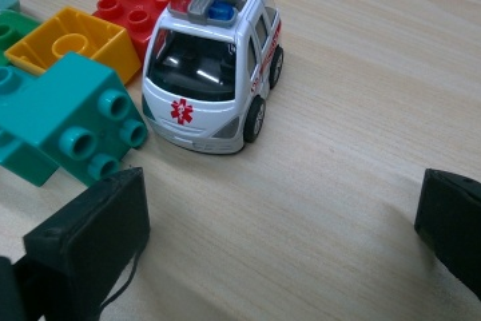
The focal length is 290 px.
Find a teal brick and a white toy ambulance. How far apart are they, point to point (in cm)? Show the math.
Teal brick: pixel (47, 117), depth ≈ 8.2 cm
White toy ambulance: pixel (214, 74), depth ≈ 9.5 cm
Offset in the image plane ≈ 4.8 cm
Depth offset = 9.5 - 8.2 = 1.3 cm
Total distance = √(offset in the image plane² + depth offset²) = √(4.8² + 1.3²) = 5.0 cm
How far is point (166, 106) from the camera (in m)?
0.097
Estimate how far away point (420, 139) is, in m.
0.115
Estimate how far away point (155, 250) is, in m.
0.095
